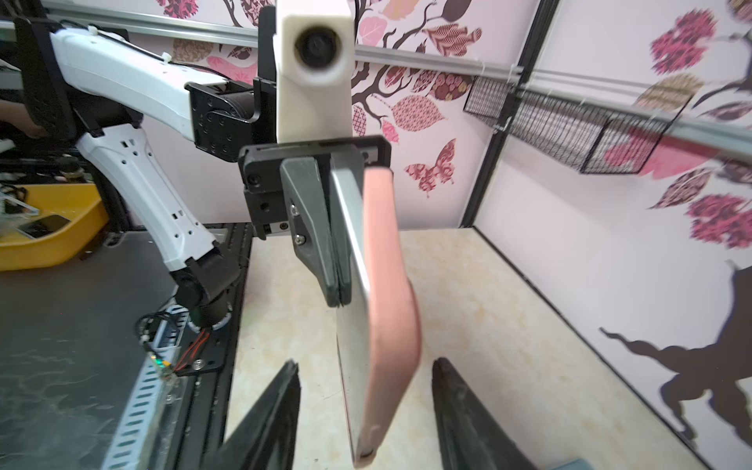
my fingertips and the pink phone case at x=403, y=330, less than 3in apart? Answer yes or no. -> yes
